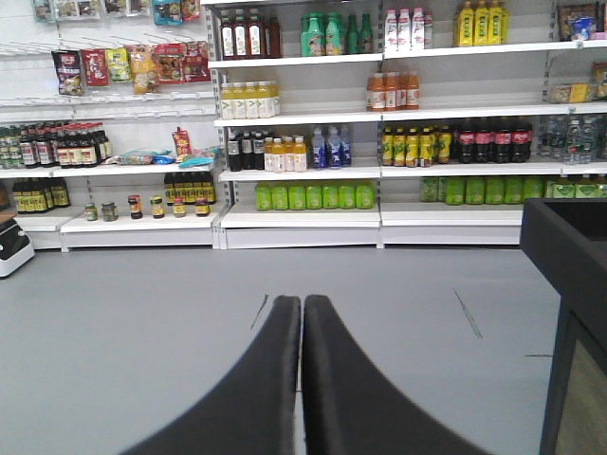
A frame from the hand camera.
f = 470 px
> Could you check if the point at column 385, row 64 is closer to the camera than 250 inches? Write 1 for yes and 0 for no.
1
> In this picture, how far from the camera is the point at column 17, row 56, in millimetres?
It's roughly 2814 millimetres from the lens.
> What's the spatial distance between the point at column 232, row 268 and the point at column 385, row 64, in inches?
That's roughly 54.7 inches.
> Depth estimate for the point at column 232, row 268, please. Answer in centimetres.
The camera is 239.9 centimetres from the point at column 232, row 268.
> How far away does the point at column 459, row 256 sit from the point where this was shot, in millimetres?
2417 millimetres from the camera.
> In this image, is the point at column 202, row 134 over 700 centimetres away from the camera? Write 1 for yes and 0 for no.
0
